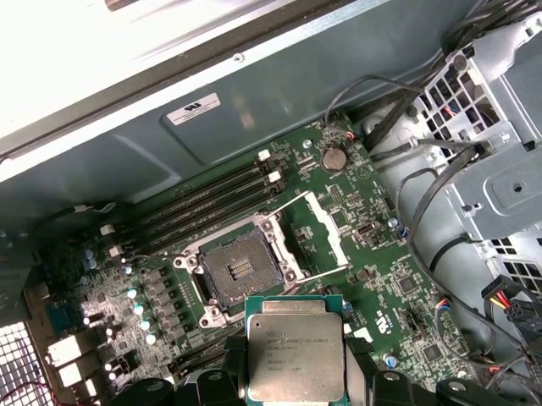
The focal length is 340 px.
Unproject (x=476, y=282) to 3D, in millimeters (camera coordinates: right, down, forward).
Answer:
(178, 65, 287)

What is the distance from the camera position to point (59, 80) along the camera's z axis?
1.115ft

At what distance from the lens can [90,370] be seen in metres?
0.268

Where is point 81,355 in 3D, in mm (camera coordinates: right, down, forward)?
(-150, 117, 262)

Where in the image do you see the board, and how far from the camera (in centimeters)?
(389,288), 28.2 centimeters

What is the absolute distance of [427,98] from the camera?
285 mm

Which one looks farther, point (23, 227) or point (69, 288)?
point (69, 288)

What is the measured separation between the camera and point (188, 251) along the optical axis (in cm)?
29.0

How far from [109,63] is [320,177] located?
0.245 meters

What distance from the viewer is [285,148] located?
29.9cm

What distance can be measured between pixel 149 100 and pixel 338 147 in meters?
0.184

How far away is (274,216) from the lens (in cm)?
28.6

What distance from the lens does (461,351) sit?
27.4 cm

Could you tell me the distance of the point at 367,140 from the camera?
0.308 metres

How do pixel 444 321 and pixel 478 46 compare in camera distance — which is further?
pixel 444 321

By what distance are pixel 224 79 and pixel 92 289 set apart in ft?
0.742

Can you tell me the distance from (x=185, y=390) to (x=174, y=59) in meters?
0.135

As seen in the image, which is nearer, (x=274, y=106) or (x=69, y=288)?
(x=274, y=106)
